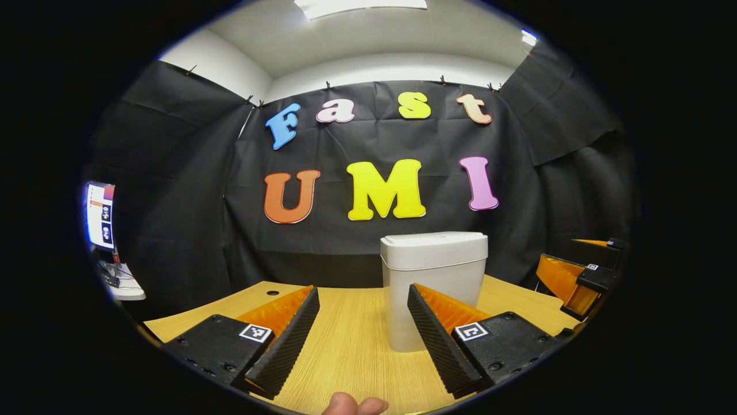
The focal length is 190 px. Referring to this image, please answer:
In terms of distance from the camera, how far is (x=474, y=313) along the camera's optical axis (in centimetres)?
8.5

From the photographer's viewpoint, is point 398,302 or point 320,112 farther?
point 320,112

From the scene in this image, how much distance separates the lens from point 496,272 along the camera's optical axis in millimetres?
669

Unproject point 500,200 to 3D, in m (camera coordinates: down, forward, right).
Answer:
(-0.060, 0.718, 0.652)

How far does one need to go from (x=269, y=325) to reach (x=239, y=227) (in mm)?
908

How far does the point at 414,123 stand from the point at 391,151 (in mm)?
247

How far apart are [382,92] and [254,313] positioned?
1221 millimetres

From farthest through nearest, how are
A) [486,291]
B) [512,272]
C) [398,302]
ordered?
[512,272] → [486,291] → [398,302]

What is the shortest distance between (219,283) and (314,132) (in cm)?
104.3

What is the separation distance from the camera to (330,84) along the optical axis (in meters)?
0.980

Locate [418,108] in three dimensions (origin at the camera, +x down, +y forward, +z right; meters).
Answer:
(-0.677, 0.874, 0.301)

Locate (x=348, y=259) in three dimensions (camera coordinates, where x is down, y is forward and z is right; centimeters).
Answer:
(21.7, 71.8, -7.3)

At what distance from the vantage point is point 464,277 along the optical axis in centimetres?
26.7

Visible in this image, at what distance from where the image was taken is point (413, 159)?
0.828 meters

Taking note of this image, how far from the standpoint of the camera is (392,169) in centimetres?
82.9

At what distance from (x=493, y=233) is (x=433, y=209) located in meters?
0.329

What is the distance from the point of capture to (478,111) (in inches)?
32.07

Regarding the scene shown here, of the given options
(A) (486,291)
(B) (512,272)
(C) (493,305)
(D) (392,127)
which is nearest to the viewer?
(C) (493,305)

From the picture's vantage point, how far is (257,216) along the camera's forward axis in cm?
79.9

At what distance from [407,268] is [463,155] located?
81.4cm

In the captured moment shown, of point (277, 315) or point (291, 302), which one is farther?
point (291, 302)

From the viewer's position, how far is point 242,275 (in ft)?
2.446
